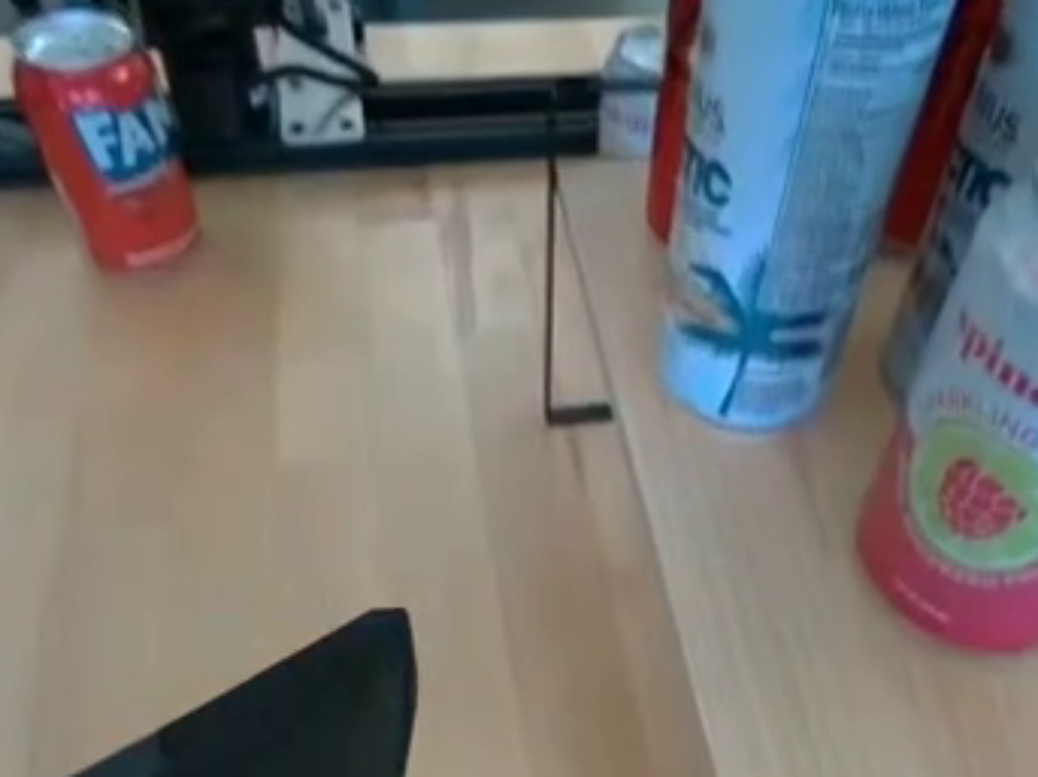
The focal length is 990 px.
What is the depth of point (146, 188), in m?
0.506
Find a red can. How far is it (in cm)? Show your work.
Location: (95, 104)
Edges: (47, 160), (171, 113)
Span in the image = √((171 - 47)² + (160 - 113)²) = 133 px
True span ≈ 6.4 cm
Depth = focal length · true span / span in the image = 990 · 6.4 / 133 = 47.6 cm
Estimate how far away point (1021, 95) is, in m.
0.239
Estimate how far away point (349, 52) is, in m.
0.679
